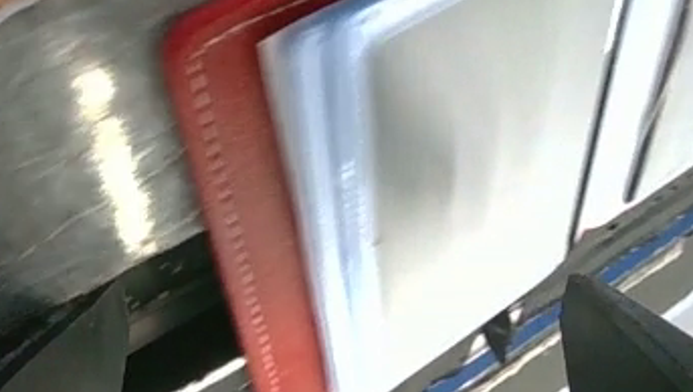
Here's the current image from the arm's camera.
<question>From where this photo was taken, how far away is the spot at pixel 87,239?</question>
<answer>11.7 cm.</answer>
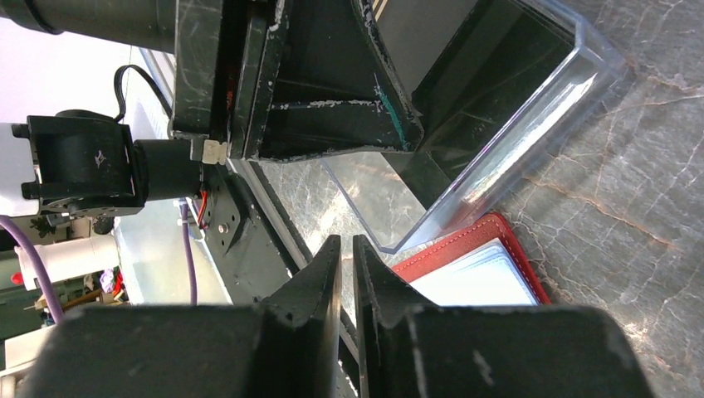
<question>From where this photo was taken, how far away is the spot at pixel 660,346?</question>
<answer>12.9 cm.</answer>
